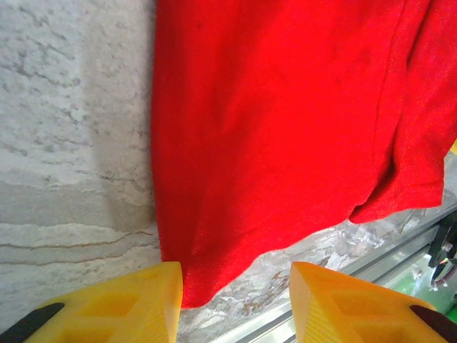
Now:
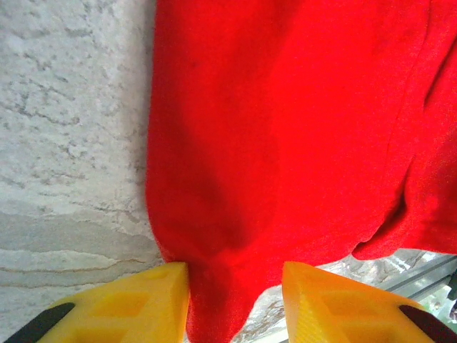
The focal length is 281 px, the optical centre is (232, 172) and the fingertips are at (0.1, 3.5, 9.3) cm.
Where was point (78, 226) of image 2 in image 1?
[84, 196]
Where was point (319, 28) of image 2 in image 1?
out of view
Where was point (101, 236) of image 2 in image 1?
[108, 207]
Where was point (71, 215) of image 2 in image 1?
[76, 185]
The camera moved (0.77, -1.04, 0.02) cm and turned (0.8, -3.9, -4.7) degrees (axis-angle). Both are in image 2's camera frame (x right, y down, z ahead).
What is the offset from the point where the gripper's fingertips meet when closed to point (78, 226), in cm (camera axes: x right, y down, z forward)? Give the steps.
Match in image 1: (84, 196)
Lens distortion: small
Without the rotation = (84, 196) rotated by (-0.8, 3.9, 4.7) degrees = (106, 188)
Disparity in y = 188 − 226 = -38 px
Pixels from centre = 188 − 172 = 16 px
Depth = (focal length × move down − pixels from centre × move ahead) ÷ disparity = (281 × (-1.04) − 16 × 0.02) ÷ (-38) = (-292.24 − 0.32) ÷ (-38) = -292.56 ÷ (-38) = 7.7 cm
Right of the camera = (x − centre x) × depth ÷ focal length = (78 − 232) × 7.7 ÷ 281 = -4.2 cm
Down from the camera = (y − centre y) × depth ÷ focal length = (226 − 172) × 7.7 ÷ 281 = 1.5 cm
Offset = (right, down, depth) − fingertips = (-4.2, 1.5, 7.7) − (0.1, 3.5, 9.3) = (-4.3, -2.0, -1.6) cm
Between the fingers? no
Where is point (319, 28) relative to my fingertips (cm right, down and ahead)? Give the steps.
Match in image 1: out of view, so can't triangulate
Estimated depth ≈ 8.6 cm
Right of the camera = (x − centre x) × depth ÷ focal length = (319 − 232) × 8.6 ÷ 281 = 2.7 cm
Down from the camera = (y − centre y) × depth ÷ focal length = (28 − 172) × 8.6 ÷ 281 = -4.4 cm
Offset = (right, down, depth) − fingertips = (2.7, -4.4, 8.6) − (0.1, 3.5, 9.3) = (2.6, -7.9, -0.7) cm
Between the fingers? no
